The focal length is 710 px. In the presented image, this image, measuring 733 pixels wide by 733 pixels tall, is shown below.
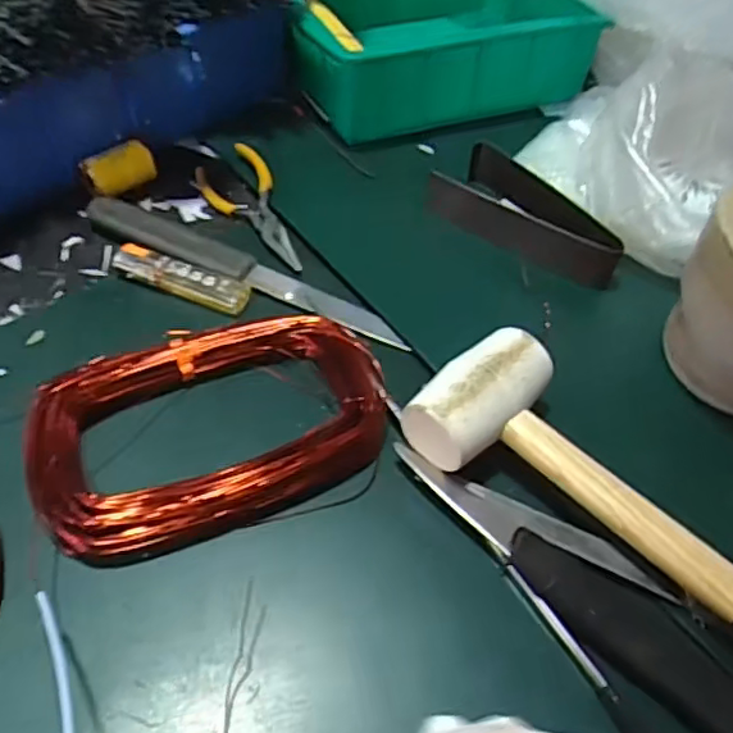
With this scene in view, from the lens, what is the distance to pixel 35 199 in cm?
48.2

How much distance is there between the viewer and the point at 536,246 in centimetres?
47.0

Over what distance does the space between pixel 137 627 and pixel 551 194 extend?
0.368 m

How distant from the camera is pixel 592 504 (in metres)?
0.337

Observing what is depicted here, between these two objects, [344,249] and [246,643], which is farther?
[344,249]

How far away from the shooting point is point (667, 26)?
50.7 centimetres

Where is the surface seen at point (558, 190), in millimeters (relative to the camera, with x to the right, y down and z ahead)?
(133, -123, 496)

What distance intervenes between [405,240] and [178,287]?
17.2 cm

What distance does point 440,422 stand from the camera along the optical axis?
1.105 ft

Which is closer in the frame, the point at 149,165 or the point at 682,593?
the point at 682,593

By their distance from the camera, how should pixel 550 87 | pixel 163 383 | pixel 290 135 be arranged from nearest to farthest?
pixel 163 383 < pixel 290 135 < pixel 550 87

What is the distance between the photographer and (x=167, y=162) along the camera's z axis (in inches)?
20.70

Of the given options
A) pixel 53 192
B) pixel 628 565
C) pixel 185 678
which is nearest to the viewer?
pixel 185 678

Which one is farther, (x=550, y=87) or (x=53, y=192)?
(x=550, y=87)

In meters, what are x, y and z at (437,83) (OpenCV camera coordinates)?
(0.055, -0.219, 0.550)

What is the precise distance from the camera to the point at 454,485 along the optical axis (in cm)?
35.8

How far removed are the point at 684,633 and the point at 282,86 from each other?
48.3cm

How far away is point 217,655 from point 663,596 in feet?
0.678

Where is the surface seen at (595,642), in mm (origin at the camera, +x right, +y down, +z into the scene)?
(101, 121, 313)

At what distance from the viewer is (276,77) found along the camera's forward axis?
0.576 m

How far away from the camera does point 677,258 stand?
445 mm

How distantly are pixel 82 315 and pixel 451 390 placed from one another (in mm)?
233

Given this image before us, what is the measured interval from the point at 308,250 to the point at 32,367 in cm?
18.1
